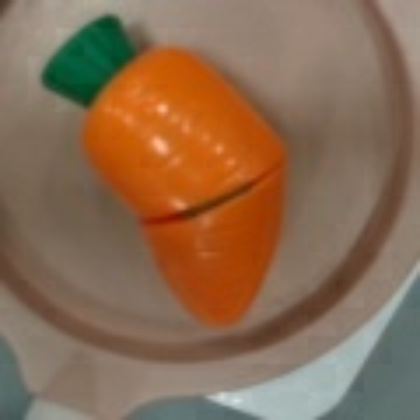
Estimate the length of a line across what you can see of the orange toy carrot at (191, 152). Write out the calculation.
Physical span ≈ 3.3 cm
Edges: (122, 196), (252, 115)
Span in the image = sqrt((252 - 122)^2 + (196 - 115)^2) = 153 px
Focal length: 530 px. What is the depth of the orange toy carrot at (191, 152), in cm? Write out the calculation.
Depth = focal length * physical span / span in the image = 530 * 3.3 / 153 = 11.4 cm
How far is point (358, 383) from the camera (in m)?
0.191
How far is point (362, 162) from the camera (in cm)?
13.8
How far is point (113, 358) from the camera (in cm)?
14.7
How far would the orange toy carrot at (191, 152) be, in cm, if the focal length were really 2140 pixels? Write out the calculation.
Depth = focal length * physical span / span in the image = 2140 * 3.3 / 153 = 46.2 cm
